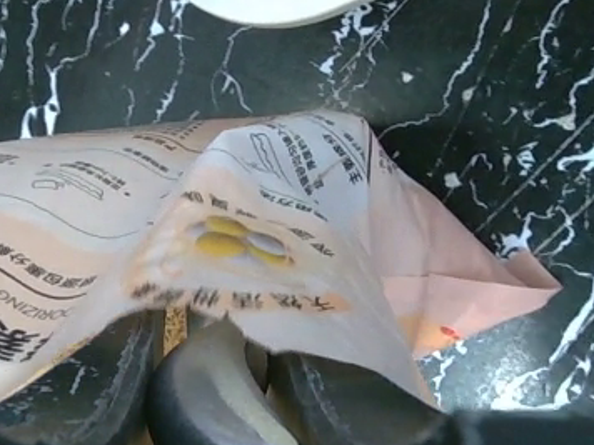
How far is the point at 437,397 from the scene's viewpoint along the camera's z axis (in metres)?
0.296

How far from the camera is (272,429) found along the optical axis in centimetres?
9.1

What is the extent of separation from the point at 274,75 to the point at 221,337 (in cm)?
22.1

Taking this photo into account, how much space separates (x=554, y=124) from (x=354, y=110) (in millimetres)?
82

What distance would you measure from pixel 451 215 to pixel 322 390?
7.52 inches

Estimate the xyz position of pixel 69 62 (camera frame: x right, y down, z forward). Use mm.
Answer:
(-130, -91, 360)

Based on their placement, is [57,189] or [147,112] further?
[147,112]

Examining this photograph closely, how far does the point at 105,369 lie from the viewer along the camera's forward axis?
0.092 m

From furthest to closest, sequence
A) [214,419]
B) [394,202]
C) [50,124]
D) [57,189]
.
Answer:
[50,124], [394,202], [57,189], [214,419]

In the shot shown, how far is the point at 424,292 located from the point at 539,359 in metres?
0.070

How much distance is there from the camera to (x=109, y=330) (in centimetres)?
10.9

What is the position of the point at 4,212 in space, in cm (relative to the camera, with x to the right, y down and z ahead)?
(-8.4, -0.3, 17.9)

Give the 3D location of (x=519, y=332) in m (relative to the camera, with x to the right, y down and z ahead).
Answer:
(0.092, 0.046, 0.282)

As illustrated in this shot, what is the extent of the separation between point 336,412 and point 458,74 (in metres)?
0.229

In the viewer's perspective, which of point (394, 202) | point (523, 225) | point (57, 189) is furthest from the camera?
point (523, 225)

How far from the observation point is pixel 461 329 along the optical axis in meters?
0.264

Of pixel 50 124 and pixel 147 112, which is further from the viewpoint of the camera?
pixel 50 124

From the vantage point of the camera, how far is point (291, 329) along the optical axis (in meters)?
0.113

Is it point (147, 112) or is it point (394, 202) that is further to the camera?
point (147, 112)

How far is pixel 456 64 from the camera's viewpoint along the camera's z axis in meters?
0.282

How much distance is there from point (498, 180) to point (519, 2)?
2.83 inches

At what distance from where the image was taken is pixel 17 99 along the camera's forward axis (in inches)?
14.84

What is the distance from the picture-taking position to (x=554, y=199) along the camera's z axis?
0.892 ft
